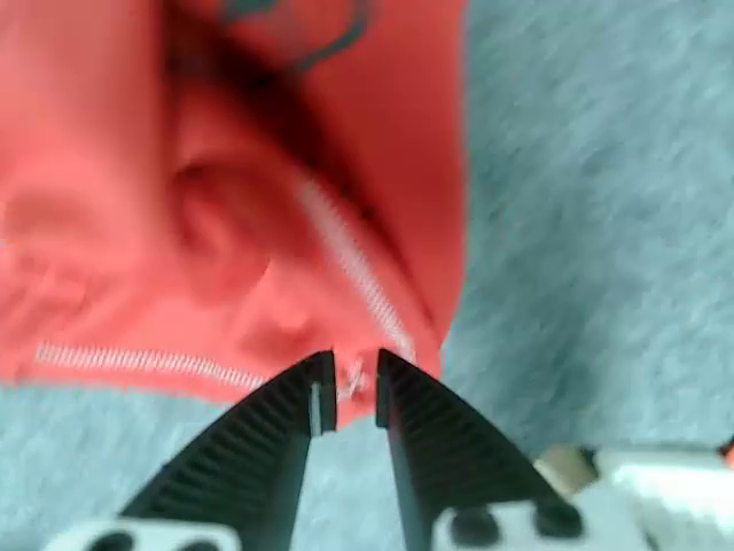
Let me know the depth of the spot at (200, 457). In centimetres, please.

9.2 cm

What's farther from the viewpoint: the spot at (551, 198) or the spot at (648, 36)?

the spot at (551, 198)

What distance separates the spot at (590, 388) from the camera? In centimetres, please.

19.6 cm

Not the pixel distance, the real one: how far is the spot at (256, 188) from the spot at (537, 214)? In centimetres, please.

9.4 cm

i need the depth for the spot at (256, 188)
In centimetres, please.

14.5 cm

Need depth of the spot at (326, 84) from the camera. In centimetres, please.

13.7 cm

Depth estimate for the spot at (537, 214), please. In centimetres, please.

17.5 cm

